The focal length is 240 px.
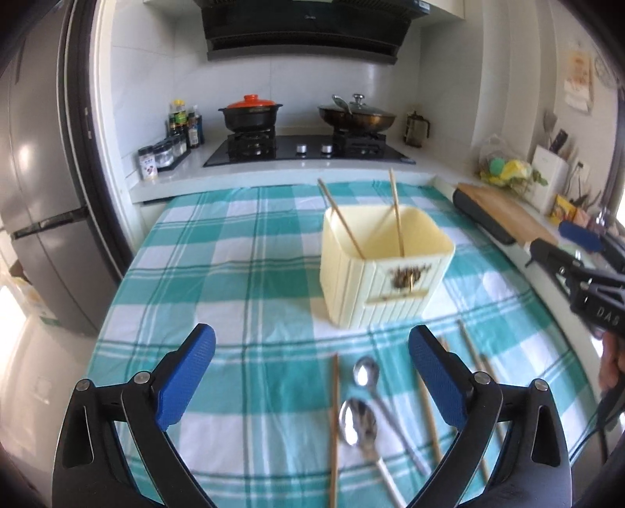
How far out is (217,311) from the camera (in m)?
0.340

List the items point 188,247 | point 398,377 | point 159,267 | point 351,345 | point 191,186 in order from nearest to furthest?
point 398,377 → point 351,345 → point 159,267 → point 188,247 → point 191,186

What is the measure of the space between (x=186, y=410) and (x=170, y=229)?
0.432m

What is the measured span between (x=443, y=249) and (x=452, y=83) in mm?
987

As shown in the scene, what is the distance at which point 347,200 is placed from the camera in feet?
2.086

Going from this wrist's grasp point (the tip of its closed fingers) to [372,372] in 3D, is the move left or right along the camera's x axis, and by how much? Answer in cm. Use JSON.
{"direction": "right", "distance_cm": 7.3}

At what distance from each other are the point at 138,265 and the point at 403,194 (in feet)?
2.416

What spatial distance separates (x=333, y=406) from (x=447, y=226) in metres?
0.524

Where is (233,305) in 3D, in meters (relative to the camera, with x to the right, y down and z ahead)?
(-0.119, 0.072, 0.352)

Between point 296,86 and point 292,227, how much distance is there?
878mm

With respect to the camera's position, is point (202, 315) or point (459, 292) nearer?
point (202, 315)

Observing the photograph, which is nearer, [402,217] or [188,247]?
[402,217]

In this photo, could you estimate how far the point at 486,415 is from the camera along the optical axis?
0.046 metres

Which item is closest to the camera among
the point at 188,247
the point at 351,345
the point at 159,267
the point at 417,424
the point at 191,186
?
the point at 417,424

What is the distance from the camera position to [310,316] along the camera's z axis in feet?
1.125

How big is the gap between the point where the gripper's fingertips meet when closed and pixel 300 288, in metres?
0.256

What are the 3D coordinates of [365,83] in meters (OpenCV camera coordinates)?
(0.277, -0.890, 0.965)

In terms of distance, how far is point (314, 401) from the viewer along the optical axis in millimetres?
246

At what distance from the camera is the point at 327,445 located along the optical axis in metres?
0.203

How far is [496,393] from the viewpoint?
5.3 cm

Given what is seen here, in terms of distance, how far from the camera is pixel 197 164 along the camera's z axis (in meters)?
0.728

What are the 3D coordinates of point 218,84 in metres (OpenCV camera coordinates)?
(-0.439, -0.834, 0.871)

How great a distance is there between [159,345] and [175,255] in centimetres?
21.1

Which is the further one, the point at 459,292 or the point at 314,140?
the point at 314,140

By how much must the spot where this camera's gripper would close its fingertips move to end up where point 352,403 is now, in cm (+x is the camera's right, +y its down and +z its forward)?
(4.5, 12.0, 9.2)

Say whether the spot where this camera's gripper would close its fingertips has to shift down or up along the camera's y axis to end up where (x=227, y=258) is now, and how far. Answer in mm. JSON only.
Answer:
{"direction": "up", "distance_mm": 35}

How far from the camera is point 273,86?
937 millimetres
